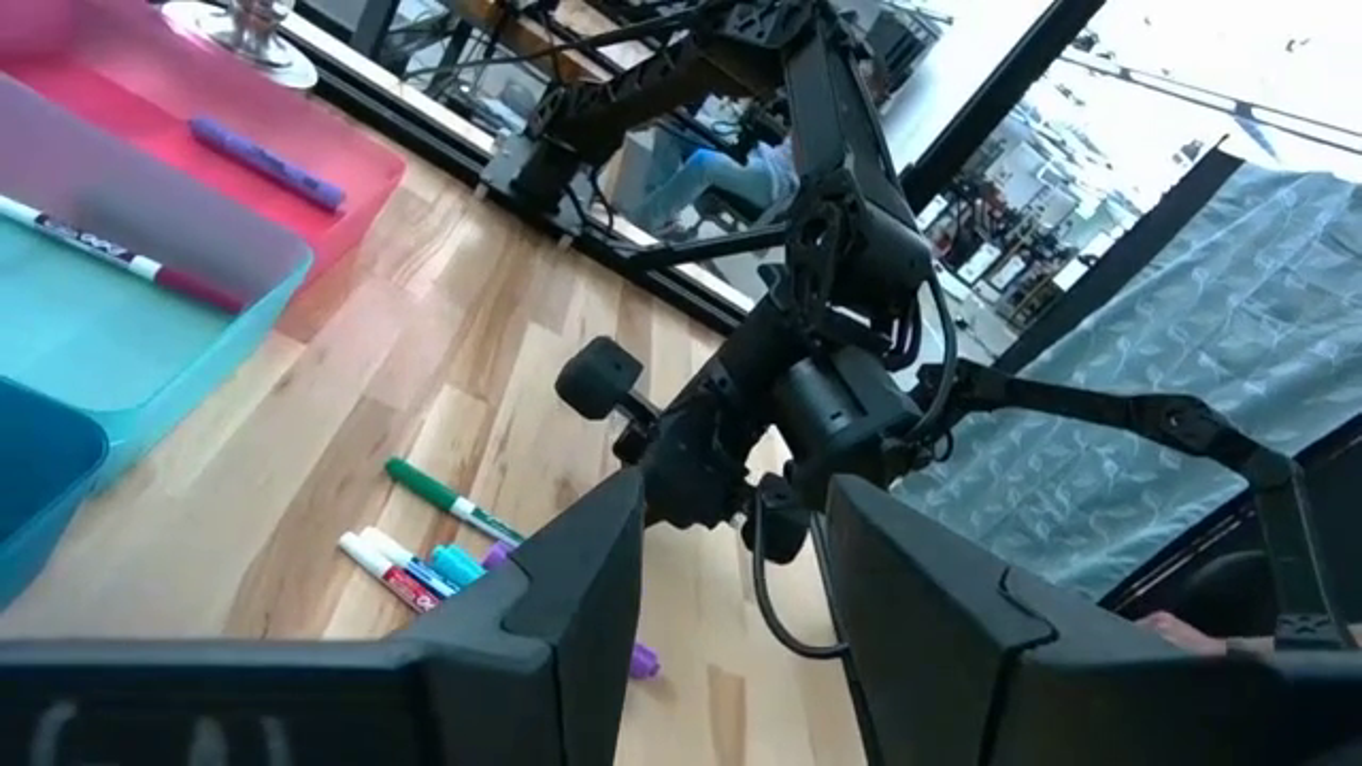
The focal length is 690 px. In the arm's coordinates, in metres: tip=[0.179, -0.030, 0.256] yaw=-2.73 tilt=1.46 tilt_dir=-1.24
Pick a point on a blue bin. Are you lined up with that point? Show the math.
Blue bin: at (54, 443)
Going straight down, the gripper lands: below the image
Error right in the image ~ -0.167 m
Error up in the image ~ 0.132 m
Image right, in the arm's axes = (cos(yaw), sin(yaw)) = (cos(-2.73), sin(-2.73)) = (-0.916, -0.400)
Image up, in the arm's axes = (-sin(yaw), cos(yaw)) = (0.400, -0.916)
Move = error right * image right + error up * image up = -0.167 * (-0.916, -0.400) + 0.132 * (0.400, -0.916) = (0.206, -0.054) m
Goal = tip + move = (0.179, -0.030) + (0.206, -0.054) = (0.385, -0.084) m
Distance to move = sqrt(0.206**2 + (-0.054)**2) = 0.213 m
Lined up (within 0.02 m)? 0.213 >= 0.02, so no
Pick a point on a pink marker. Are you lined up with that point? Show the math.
Pink marker: at (371, 560)
Going straight down, the gripper lands: below the image
Error right in the image ~ -0.044 m
Error up in the image ~ 0.186 m
Image right, in the arm's axes = (cos(yaw), sin(yaw)) = (cos(-2.73), sin(-2.73)) = (-0.916, -0.400)
Image up, in the arm's axes = (-sin(yaw), cos(yaw)) = (0.400, -0.916)
Move = error right * image right + error up * image up = -0.044 * (-0.916, -0.400) + 0.186 * (0.400, -0.916) = (0.115, -0.153) m
Goal = tip + move = (0.179, -0.030) + (0.115, -0.153) = (0.294, -0.183) m
Distance to move = sqrt(0.115**2 + (-0.153)**2) = 0.191 m
Lined up (within 0.02 m)? 0.191 >= 0.02, so no
